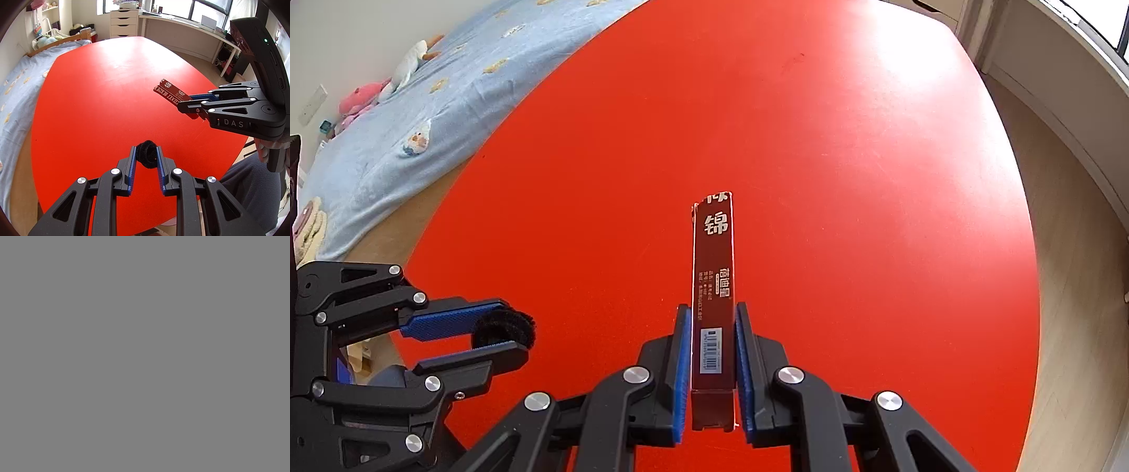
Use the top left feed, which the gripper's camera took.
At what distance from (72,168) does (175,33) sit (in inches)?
80.94

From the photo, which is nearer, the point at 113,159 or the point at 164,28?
the point at 113,159

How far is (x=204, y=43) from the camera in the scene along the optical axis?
1371mm

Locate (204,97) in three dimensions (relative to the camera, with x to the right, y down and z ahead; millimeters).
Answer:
(85, -37, 145)

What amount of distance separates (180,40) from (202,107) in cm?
198.0

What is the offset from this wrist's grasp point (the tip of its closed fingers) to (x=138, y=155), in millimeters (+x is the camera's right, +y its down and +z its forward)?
(-9, 0, -16)

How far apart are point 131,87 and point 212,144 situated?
212 millimetres

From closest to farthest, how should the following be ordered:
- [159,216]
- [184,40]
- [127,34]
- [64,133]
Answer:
[159,216] < [64,133] < [127,34] < [184,40]

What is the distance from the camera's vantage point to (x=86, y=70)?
0.28 metres

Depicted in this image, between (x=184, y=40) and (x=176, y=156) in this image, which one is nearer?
(x=176, y=156)

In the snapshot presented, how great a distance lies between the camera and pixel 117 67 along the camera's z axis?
296 mm

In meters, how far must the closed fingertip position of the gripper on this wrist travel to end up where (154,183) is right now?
0.06

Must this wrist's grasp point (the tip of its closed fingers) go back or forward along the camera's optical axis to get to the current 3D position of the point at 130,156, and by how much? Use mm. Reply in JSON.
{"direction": "back", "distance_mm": 30}

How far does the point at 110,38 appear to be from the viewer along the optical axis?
3.535 ft

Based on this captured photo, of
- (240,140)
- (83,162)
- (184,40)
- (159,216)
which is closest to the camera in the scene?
(159,216)

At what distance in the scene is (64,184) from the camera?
0.12 meters

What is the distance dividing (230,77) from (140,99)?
1773mm

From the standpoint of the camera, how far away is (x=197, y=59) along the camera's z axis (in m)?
1.59

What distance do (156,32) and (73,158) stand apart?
2.02m

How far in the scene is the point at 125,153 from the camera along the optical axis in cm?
16.5

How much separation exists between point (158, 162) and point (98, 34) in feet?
7.49

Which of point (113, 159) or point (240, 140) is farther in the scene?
point (240, 140)

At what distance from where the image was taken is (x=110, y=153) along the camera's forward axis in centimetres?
16.2

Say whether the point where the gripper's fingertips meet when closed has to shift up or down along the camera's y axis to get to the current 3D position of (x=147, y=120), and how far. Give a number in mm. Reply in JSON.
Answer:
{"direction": "up", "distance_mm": 40}

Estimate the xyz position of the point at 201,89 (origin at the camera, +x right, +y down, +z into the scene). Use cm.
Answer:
(15.6, -9.5, 27.7)

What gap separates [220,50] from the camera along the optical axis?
132.7cm

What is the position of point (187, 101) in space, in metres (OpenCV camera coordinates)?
(0.058, -0.029, 0.146)
